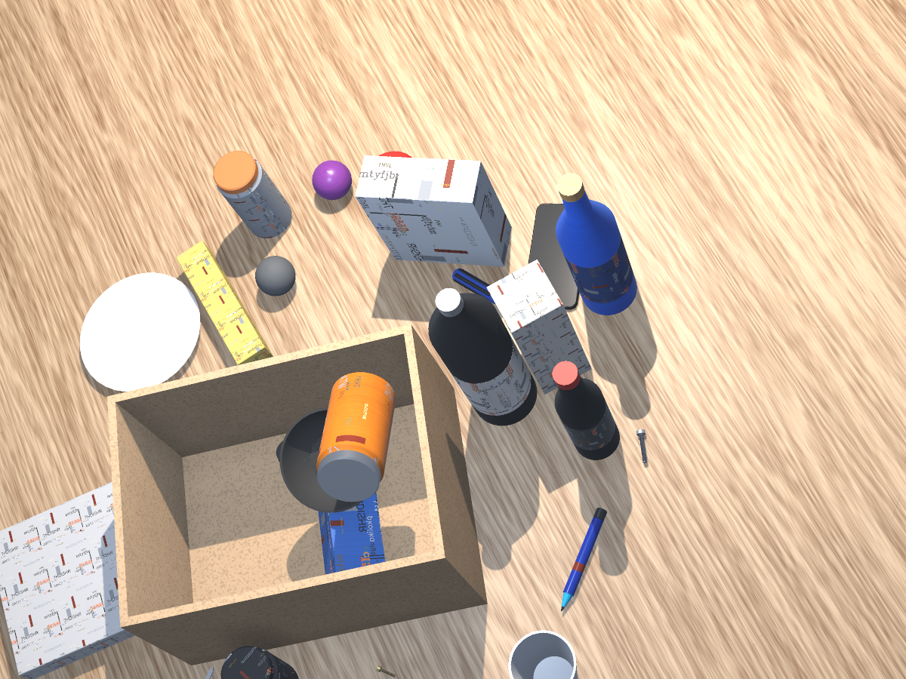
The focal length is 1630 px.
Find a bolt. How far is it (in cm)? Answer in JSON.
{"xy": [643, 452], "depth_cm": 208.1}
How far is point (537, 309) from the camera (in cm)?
196.8
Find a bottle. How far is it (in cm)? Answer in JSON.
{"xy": [584, 413], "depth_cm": 196.5}
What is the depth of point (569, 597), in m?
2.029
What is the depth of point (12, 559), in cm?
220.9
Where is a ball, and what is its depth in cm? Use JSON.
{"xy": [275, 275], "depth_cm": 226.2}
